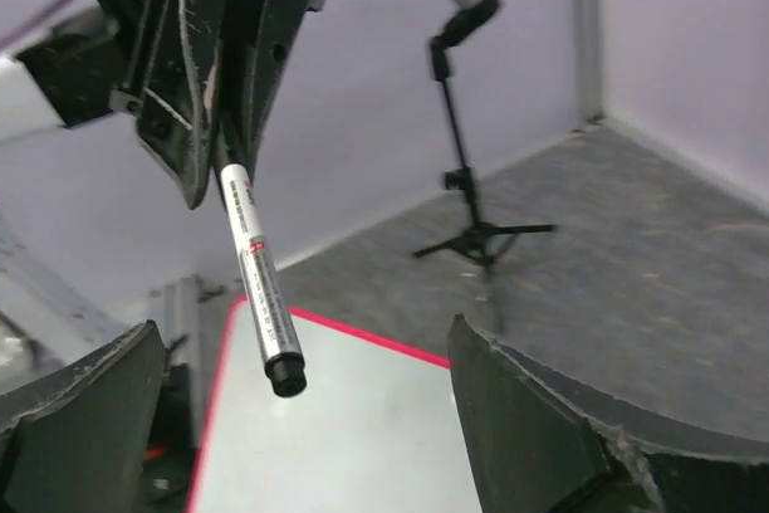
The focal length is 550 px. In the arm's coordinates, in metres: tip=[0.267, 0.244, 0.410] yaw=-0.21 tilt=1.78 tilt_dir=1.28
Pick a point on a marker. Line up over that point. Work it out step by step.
Marker: at (259, 275)
Going straight down, the gripper lands at: (305, 331)
Gap right in the picture ≈ -0.011 m
Gap up in the picture ≈ 0.019 m
Picture right, in the arm's axes = (cos(yaw), sin(yaw)) = (cos(-0.21), sin(-0.21)) = (0.978, -0.208)
Picture up, in the arm's axes = (-sin(yaw), cos(yaw)) = (0.208, 0.978)
Move = gap right × picture right + gap up × picture up = -0.011 × (0.978, -0.208) + 0.019 × (0.208, 0.978) = (-0.007, 0.021) m
New position = tip + move = (0.267, 0.244) + (-0.007, 0.021) = (0.260, 0.265) m
Length of the move = √((-0.007)² + 0.021²) = 0.022 m
Lined up to begin with (within 0.02 m)? 0.022 ≥ 0.02, so no
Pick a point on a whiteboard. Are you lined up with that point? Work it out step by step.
Whiteboard: at (347, 472)
Going straight down, the gripper lands at: (305, 331)
Gap right in the picture ≈ -0.059 m (measured in the arm's xy plane; from this camera angle, the point appears right of the landing spot)
Gap up in the picture ≈ 0.109 m (measured in the arm's xy plane; from this camera angle, the point appears below the landing spot)
Picture right, in the arm's axes = (cos(yaw), sin(yaw)) = (cos(-0.21), sin(-0.21)) = (0.978, -0.208)
Picture up, in the arm's axes = (-sin(yaw), cos(yaw)) = (0.208, 0.978)
Move = gap right × picture right + gap up × picture up = -0.059 × (0.978, -0.208) + 0.109 × (0.208, 0.978) = (-0.035, 0.119) m
New position = tip + move = (0.267, 0.244) + (-0.035, 0.119) = (0.232, 0.363) m
Length of the move = √((-0.035)² + 0.119²) = 0.124 m
Lined up (within 0.02 m)? 0.124 ≥ 0.02, so no
